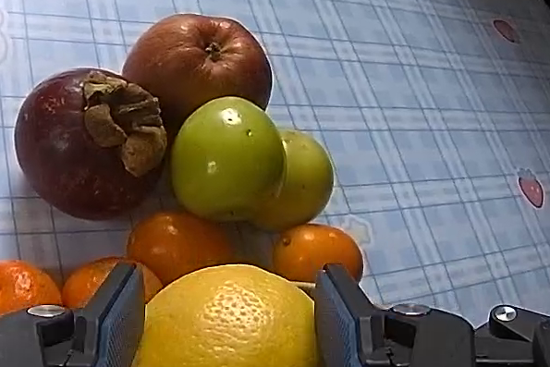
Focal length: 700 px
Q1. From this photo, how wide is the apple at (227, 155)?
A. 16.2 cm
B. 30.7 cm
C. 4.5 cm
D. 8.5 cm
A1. C

